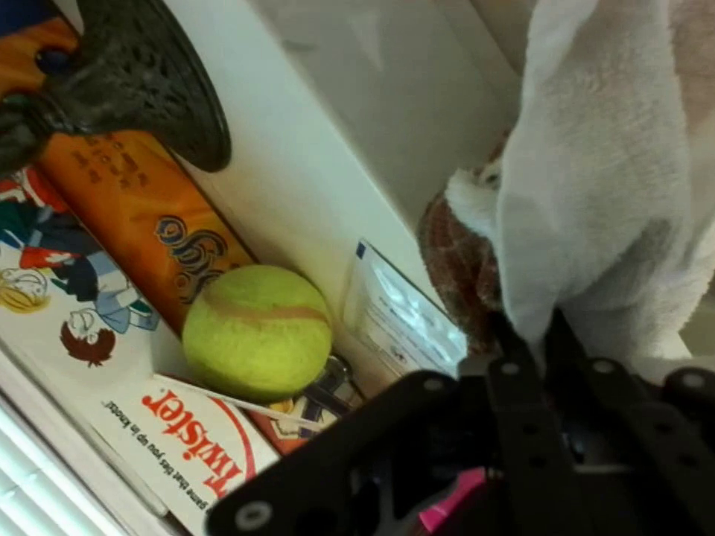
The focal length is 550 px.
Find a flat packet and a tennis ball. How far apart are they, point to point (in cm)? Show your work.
Flat packet: pixel (401, 316), depth ≈ 20.3 cm
Tennis ball: pixel (257, 331), depth ≈ 21.7 cm
Gap across the image ≈ 5.8 cm
Depth gap = 21.7 - 20.3 = 1.4 cm
Distance = sqrt(gap across the image^2 + depth gap^2) = sqrt(5.8^2 + 1.4^2) = 6.0 cm
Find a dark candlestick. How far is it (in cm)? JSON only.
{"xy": [145, 82], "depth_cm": 20.5}
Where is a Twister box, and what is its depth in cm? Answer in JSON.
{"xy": [173, 438], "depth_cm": 24.6}
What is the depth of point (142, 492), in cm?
24.0
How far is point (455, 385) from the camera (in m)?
0.122
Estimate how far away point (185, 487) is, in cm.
24.7
